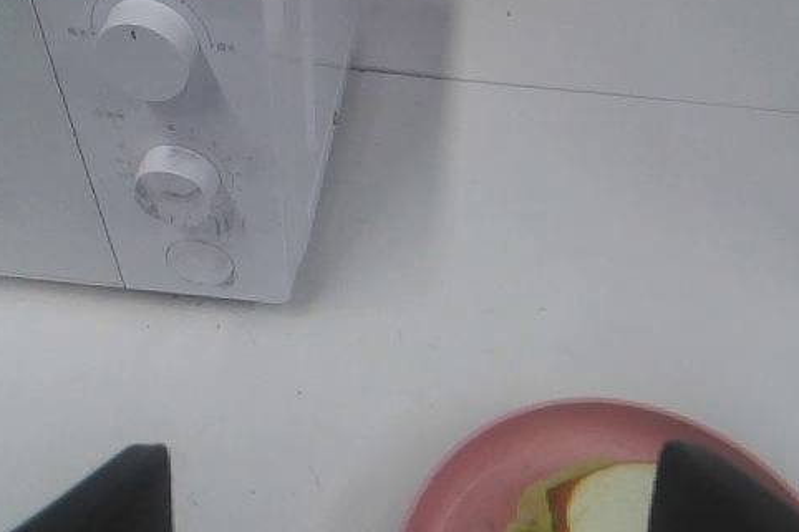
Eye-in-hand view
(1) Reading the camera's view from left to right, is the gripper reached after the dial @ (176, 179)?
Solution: Yes
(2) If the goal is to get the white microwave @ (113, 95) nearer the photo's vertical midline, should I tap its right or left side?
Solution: Left
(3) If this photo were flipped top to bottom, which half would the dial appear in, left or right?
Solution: Left
